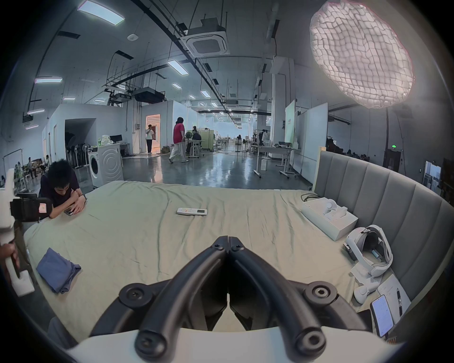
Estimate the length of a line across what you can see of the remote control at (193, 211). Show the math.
True span: about 16.0 cm
Endpoints: (176, 211), (207, 212)
Span in pixels = sqrt((207 - 176)^2 + (212 - 211)^2) = 31 px
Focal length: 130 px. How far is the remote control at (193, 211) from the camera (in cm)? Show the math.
Depth = focal length * true span / span in pixels = 130 * 16.0 / 31 = 67.1 cm
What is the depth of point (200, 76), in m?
5.428
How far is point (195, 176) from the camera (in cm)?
314.1
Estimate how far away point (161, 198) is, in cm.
81.6
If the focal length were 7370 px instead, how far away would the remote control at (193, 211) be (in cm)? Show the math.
Depth = focal length * true span / span in pixels = 7370 * 16.0 / 31 = 3803.9 cm
